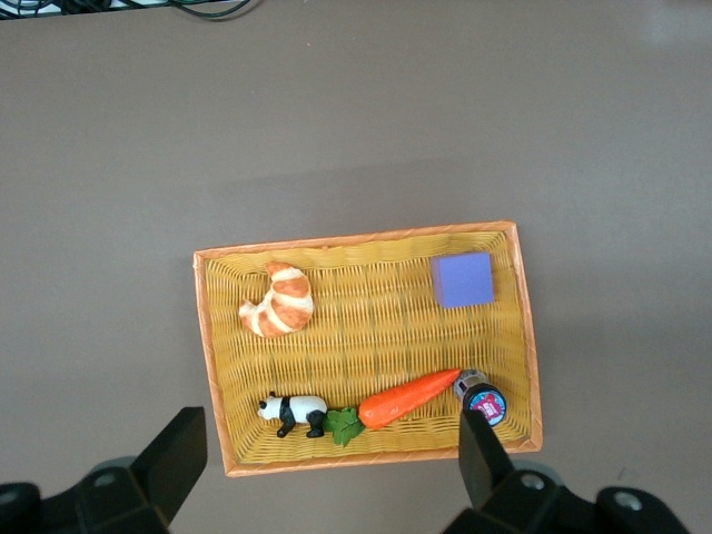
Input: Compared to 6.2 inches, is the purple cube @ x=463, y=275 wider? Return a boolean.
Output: False
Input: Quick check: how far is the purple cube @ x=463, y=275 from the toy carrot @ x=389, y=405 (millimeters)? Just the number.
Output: 191
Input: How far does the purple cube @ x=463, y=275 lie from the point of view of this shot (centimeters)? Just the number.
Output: 51.4
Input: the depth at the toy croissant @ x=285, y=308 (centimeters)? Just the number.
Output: 53.3
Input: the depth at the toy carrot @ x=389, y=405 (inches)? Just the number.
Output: 21.7
